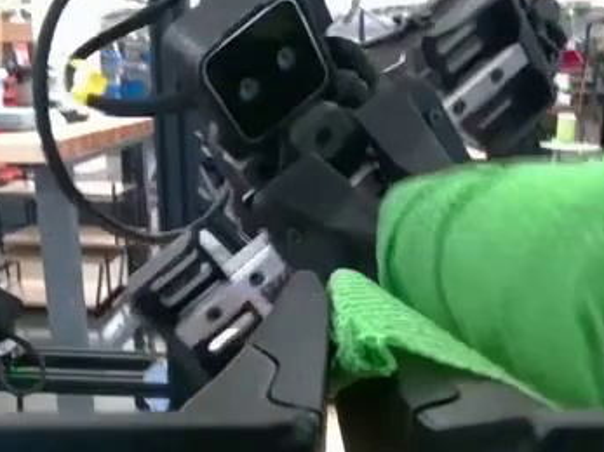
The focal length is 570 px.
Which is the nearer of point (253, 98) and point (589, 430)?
point (589, 430)

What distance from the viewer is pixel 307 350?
0.074 m

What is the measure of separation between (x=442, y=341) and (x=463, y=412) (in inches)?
0.73

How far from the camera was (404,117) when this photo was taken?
198 mm

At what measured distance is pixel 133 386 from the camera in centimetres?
63.6

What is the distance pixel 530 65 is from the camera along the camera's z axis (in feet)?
0.849

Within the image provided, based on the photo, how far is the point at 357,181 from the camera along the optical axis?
0.658ft

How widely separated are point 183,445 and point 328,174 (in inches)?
6.58

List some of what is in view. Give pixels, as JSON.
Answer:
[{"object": "bandage", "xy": [582, 280]}]

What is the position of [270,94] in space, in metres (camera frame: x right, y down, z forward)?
(-0.012, -0.048, 0.205)

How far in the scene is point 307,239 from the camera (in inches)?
7.89

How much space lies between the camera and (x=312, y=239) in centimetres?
20.0

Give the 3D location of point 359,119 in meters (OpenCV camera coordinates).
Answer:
(0.020, -0.038, 0.198)

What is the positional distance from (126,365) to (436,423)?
2.192ft

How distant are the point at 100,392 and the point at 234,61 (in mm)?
546

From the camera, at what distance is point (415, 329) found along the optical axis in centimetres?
8.1
